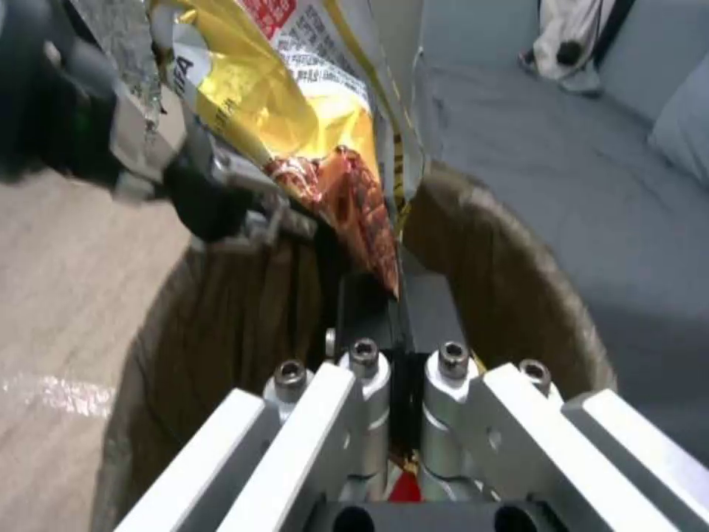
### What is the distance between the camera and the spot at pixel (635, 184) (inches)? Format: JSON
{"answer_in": 28.6}

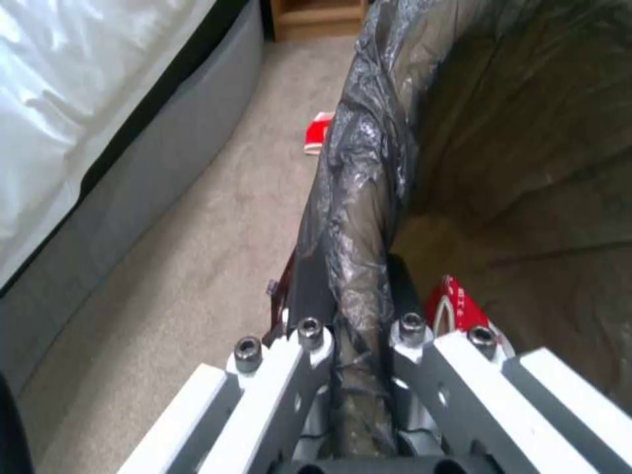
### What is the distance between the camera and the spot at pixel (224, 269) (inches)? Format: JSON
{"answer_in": 29.2}

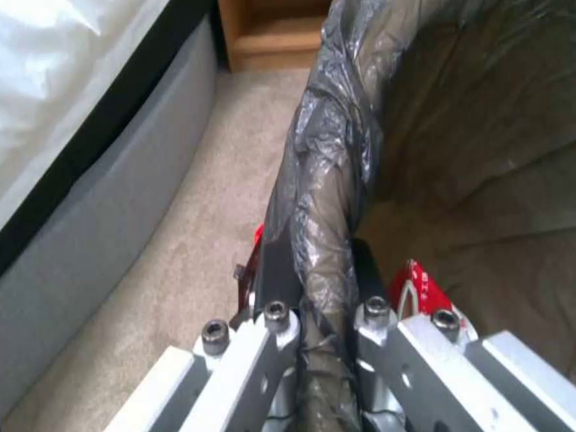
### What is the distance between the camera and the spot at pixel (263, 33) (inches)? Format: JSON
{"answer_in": 47.5}

